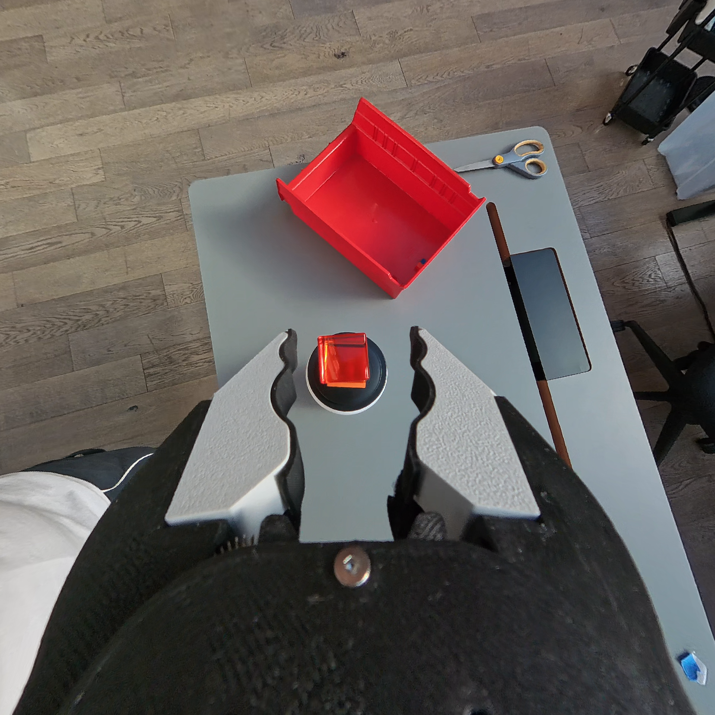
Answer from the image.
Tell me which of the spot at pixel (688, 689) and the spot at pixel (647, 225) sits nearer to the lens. The spot at pixel (688, 689).
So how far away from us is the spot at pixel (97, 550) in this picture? About 0.06 m.
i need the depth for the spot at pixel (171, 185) About 1.38 m.
